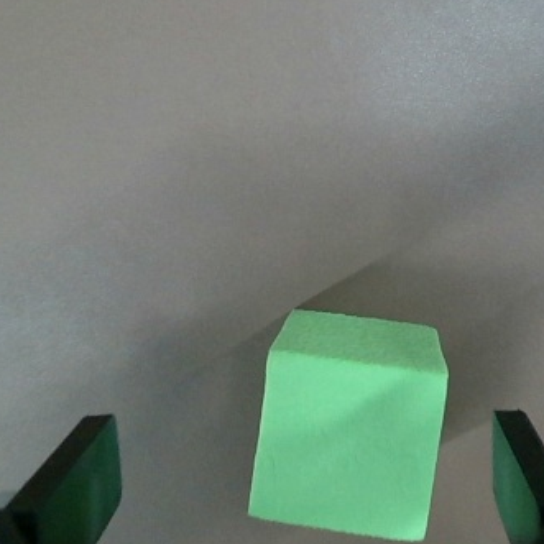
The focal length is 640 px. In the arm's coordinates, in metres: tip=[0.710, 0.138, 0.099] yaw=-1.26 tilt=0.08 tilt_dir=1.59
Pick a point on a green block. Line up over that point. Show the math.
Green block: pixel (354, 385)
Spot straight below the gripper: (327, 352)
Offset right in the image ≈ 0.009 m
Offset up in the image ≈ -0.008 m
Image right, in the arm's axes = (cos(yaw), sin(yaw)) = (cos(-1.26), sin(-1.26)) = (0.306, -0.952)
Image up, in the arm's axes = (-sin(yaw), cos(yaw)) = (0.952, 0.306)
Move = offset right × image right + offset up × image up = 0.009 × (0.306, -0.952) + (-0.008) × (0.952, 0.306) = (-0.005, -0.011) m
Goal = tip + move = (0.710, 0.138) + (-0.005, -0.011) = (0.705, 0.127) m
Length of the move = √((-0.005)² + (-0.011)²) = 0.012 m
Lined up already (within 0.02 m)? 0.012 < 0.02, so yes
